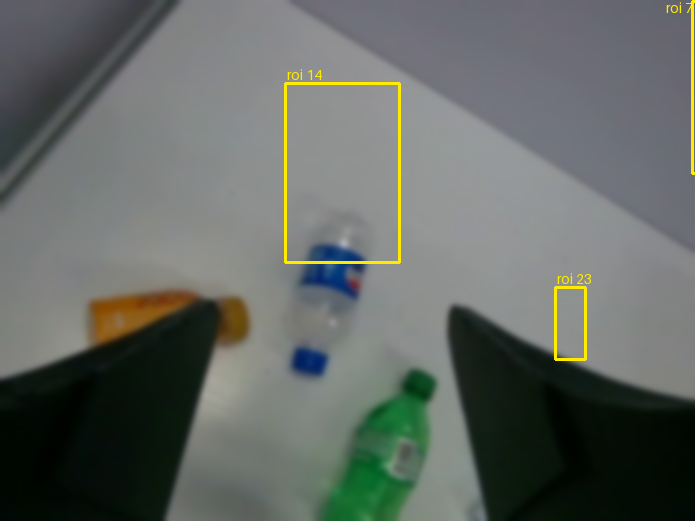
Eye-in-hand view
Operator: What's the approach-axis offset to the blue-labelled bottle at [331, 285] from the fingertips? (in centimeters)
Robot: Estimated 14.4 centimeters.
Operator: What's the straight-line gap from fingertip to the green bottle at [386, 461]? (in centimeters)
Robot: That's about 24.6 centimeters.
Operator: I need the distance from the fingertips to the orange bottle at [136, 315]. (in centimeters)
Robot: Something like 21.1 centimeters.
